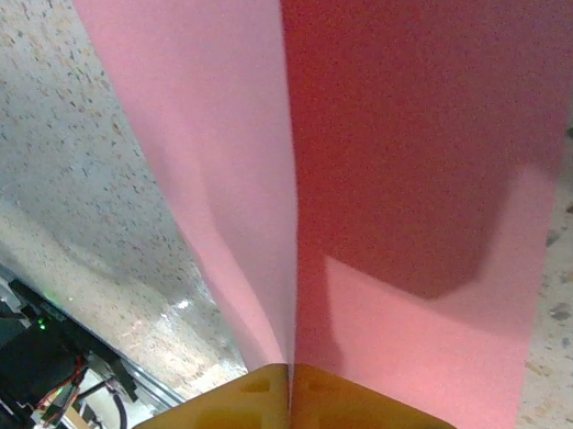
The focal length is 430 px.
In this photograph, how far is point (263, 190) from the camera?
10.7cm

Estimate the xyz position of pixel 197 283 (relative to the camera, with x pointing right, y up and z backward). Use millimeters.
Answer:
(-35, -27, -168)

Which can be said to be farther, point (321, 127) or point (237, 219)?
point (237, 219)

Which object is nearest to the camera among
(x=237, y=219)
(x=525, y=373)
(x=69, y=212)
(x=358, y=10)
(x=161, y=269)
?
(x=358, y=10)

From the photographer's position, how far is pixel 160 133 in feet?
0.402

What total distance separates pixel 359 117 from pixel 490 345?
5.6 cm

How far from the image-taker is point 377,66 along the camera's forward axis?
7.1 centimetres

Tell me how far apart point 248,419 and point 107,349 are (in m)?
0.341

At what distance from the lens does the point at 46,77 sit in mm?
148

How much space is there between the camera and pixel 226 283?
15.0 cm

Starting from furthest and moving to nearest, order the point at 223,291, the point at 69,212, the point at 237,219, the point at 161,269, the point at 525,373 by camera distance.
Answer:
the point at 69,212
the point at 161,269
the point at 223,291
the point at 237,219
the point at 525,373

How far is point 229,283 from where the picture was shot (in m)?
0.149

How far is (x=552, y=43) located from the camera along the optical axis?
5.5cm

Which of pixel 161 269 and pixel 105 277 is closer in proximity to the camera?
pixel 161 269

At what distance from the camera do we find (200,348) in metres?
0.210

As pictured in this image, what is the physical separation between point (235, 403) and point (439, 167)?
0.054 m

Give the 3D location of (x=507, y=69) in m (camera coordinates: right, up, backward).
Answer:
(0.031, 0.020, -0.060)

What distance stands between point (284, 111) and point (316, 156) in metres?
0.011

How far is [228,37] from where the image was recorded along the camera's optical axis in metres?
0.088

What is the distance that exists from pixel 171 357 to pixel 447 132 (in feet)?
0.748

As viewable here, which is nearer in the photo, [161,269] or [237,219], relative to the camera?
[237,219]

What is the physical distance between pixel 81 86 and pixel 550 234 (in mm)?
134

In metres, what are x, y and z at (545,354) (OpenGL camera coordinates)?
(0.051, -0.028, -0.083)
